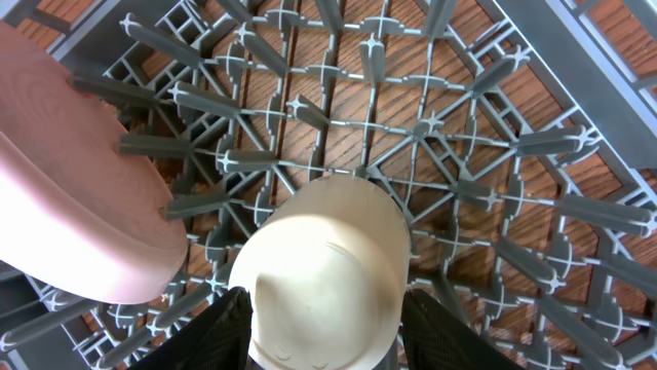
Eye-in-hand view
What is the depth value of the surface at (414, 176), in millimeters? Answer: 258 millimeters.
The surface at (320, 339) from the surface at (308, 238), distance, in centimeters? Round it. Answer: 3 centimeters.
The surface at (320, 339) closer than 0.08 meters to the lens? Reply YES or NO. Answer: NO.
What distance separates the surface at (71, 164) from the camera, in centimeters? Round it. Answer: 14 centimeters.
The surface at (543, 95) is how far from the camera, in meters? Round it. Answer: 0.25 meters.
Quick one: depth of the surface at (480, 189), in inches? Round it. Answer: 7 inches.
